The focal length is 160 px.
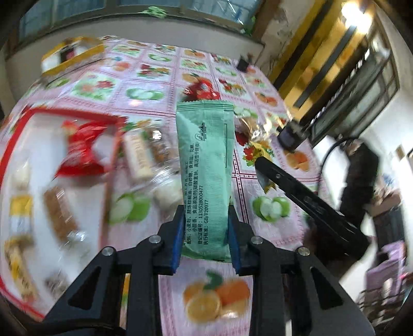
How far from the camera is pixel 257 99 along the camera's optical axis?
0.444 metres

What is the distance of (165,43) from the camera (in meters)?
0.922

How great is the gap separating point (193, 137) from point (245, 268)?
9.2 cm

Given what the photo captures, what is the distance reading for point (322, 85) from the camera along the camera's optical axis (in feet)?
3.393

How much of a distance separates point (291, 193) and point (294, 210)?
0.535 feet

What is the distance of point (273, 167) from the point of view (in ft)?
0.571

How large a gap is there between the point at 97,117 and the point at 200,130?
17.6cm

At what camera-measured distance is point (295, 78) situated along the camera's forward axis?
1043 millimetres

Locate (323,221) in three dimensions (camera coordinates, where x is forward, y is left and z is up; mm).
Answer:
(103, -101, -43)

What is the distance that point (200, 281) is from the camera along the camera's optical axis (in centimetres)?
15.8

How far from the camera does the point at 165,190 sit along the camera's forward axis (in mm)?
210

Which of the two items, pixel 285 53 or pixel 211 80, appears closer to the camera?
pixel 211 80

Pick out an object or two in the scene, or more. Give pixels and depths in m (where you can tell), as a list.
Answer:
- red tray (16, 145)
- cream bar (136, 155): 0.206 m
- long green snack packet (207, 155): 0.114 m
- red packet (80, 147): 0.142 m
- yellow box (72, 52)

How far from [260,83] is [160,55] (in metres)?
0.388

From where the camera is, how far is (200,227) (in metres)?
0.104

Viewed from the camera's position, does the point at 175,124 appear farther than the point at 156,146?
Yes

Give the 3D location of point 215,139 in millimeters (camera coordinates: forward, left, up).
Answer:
(118, -8, 24)

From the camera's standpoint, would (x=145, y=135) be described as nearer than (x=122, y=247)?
No
